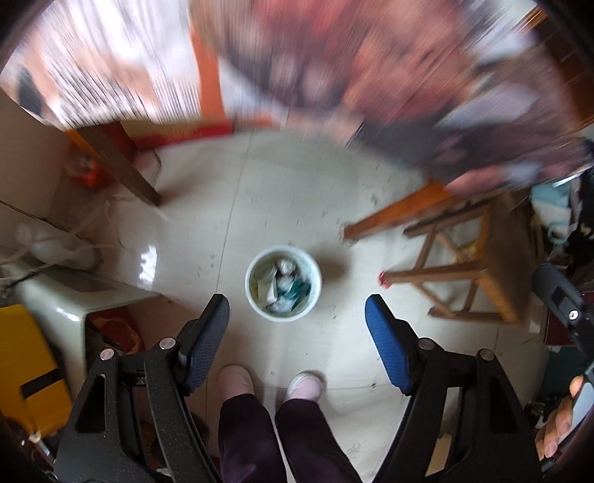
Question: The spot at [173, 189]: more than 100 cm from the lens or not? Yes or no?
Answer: no

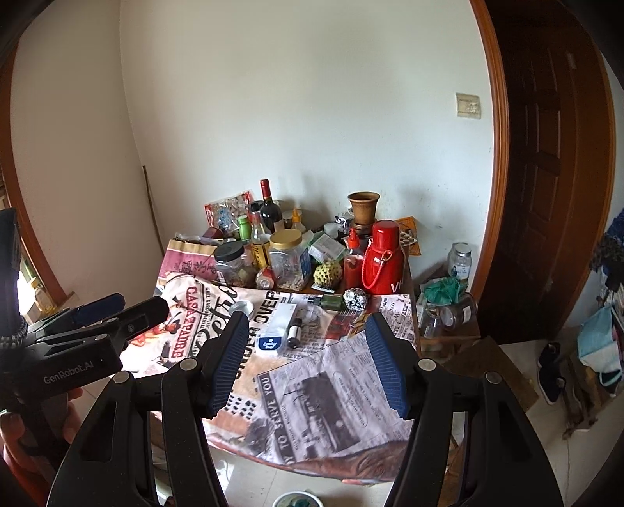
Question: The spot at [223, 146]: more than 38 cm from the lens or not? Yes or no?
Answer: yes

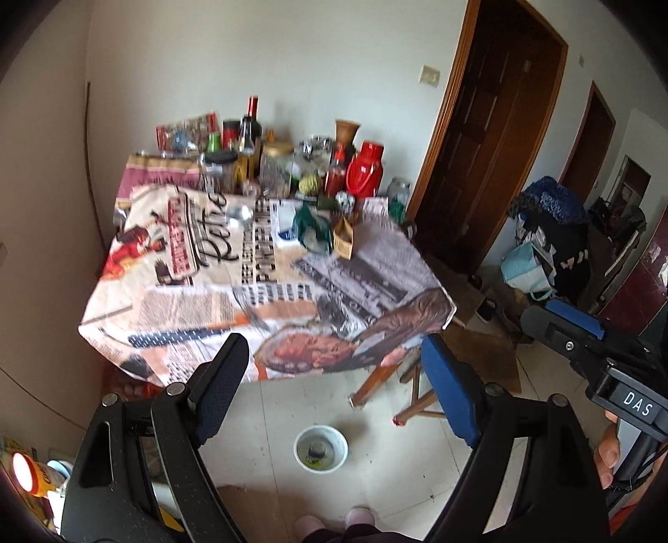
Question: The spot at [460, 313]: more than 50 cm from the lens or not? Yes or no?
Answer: yes

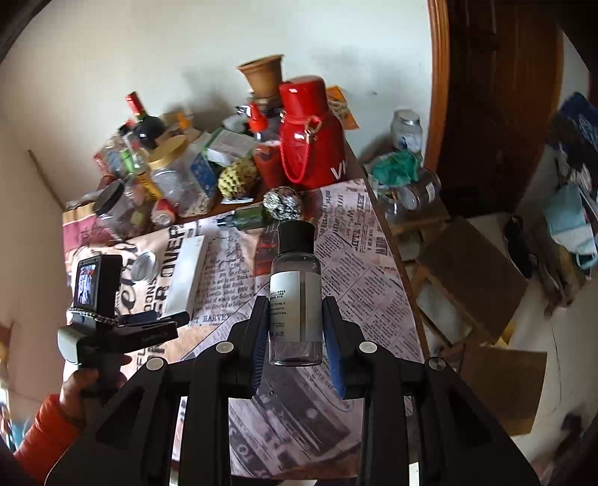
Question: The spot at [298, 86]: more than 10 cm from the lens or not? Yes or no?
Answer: yes

